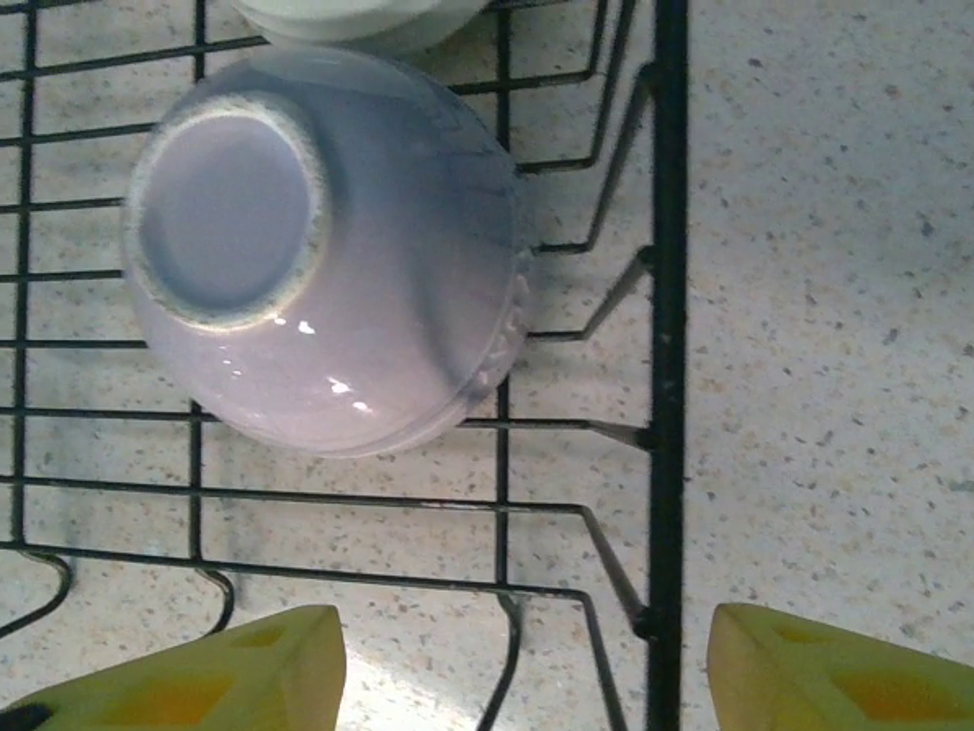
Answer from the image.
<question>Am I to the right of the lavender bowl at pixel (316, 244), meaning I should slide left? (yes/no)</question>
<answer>Yes.</answer>
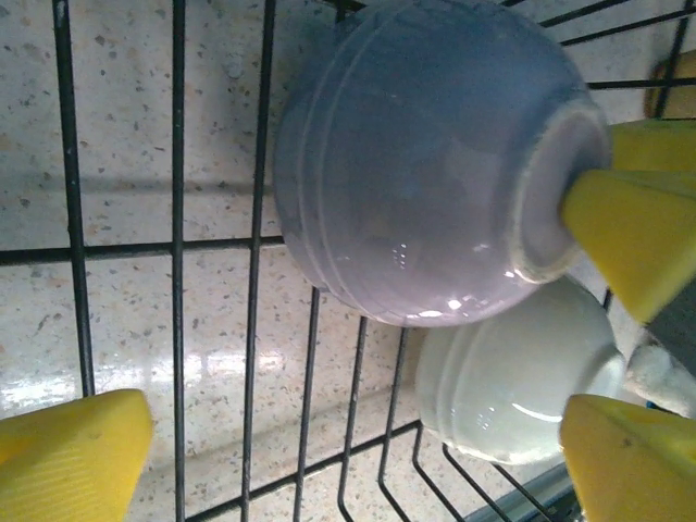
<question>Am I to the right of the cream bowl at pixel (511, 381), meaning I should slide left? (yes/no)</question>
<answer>No.</answer>
